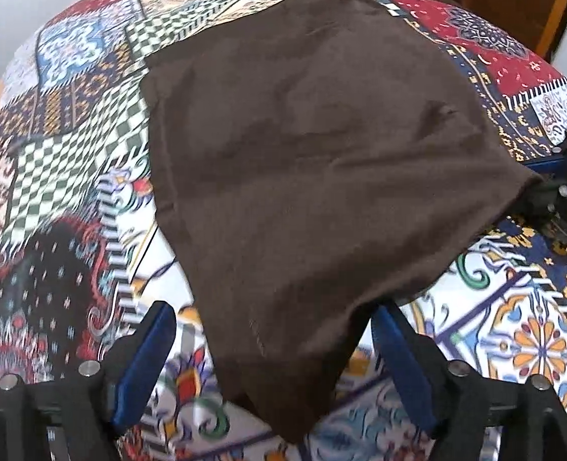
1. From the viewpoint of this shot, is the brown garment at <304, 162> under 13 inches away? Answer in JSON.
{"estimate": true}
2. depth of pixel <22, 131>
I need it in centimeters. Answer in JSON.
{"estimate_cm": 31}
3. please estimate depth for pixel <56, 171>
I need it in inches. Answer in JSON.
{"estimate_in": 12}
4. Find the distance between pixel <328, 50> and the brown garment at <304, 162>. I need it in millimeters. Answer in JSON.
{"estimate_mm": 118}
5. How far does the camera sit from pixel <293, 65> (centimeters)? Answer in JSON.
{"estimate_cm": 21}
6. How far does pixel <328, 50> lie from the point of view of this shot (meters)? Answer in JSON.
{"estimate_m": 0.22}
